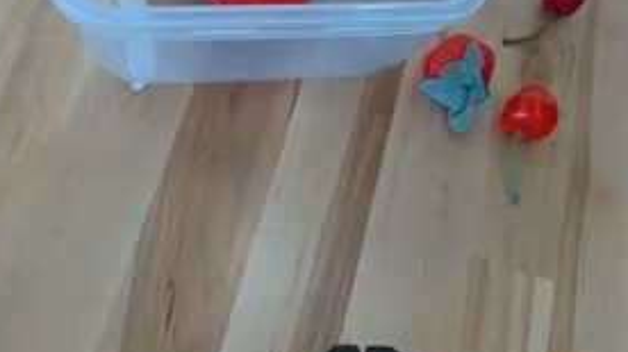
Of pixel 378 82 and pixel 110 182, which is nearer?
pixel 110 182

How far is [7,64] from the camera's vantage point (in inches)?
11.96

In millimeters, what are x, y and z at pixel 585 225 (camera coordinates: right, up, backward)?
(124, -23, -335)

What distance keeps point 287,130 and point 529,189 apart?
0.371 feet

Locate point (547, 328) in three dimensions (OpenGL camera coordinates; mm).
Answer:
(99, -65, -307)

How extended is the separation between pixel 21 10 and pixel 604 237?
0.896 ft

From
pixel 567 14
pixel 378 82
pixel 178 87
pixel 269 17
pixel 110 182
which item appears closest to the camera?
pixel 269 17

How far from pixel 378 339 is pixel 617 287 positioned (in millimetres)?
116

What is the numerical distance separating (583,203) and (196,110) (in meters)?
0.180

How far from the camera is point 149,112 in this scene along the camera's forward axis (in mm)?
309

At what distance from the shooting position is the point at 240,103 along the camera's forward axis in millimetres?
321

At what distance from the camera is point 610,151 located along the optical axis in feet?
1.173

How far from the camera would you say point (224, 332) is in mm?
274

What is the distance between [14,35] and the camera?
311 millimetres

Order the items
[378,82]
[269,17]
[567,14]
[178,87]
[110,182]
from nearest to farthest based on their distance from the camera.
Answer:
[269,17], [110,182], [178,87], [378,82], [567,14]

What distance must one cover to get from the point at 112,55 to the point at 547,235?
0.200 metres

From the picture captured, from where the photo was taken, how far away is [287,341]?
10.97 inches

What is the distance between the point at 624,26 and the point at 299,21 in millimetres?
214

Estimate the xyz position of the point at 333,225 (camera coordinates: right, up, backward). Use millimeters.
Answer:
(8, -21, -305)

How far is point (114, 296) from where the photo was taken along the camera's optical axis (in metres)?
0.271

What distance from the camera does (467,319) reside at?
30.1cm

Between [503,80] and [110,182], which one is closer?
[110,182]

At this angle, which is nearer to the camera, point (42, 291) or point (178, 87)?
point (42, 291)
